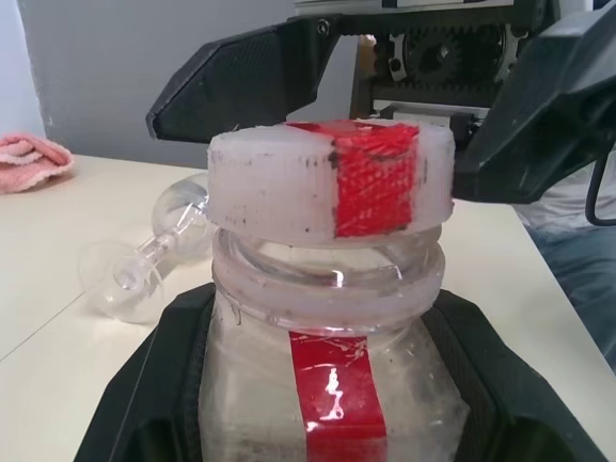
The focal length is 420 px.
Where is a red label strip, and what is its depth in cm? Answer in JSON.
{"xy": [346, 440], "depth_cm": 5.9}
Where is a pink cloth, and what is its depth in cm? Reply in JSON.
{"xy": [12, 164], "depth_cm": 53.4}
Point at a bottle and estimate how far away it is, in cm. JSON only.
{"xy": [332, 410], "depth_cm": 6.0}
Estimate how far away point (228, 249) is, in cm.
6.7
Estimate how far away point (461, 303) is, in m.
0.08
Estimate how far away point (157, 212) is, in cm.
36.5
